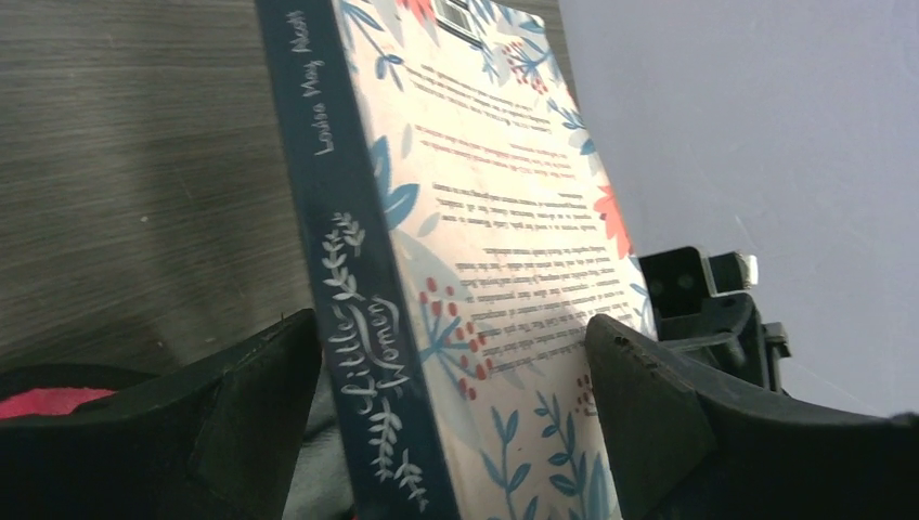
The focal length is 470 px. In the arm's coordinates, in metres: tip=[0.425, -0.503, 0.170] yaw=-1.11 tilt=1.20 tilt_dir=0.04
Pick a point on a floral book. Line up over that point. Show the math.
Floral book: pixel (470, 259)
Spot straight below the gripper: (451, 319)
Offset right in the picture ≈ -0.022 m (measured in the arm's xy plane; from this camera angle, the point appears right of the landing spot)
Offset up in the picture ≈ 0.014 m
Picture right, in the arm's axes = (cos(yaw), sin(yaw)) = (cos(-1.11), sin(-1.11)) = (0.445, -0.896)
Picture up, in the arm's axes = (-sin(yaw), cos(yaw)) = (0.896, 0.445)
Move = offset right * picture right + offset up * picture up = -0.022 * (0.445, -0.896) + 0.014 * (0.896, 0.445) = (0.003, 0.026) m
Goal = tip + move = (0.425, -0.503) + (0.003, 0.026) = (0.428, -0.477) m
Length of the move = sqrt(0.003^2 + 0.026^2) = 0.026 m
Lined up already (within 0.02 m)? 0.026 >= 0.02, so no
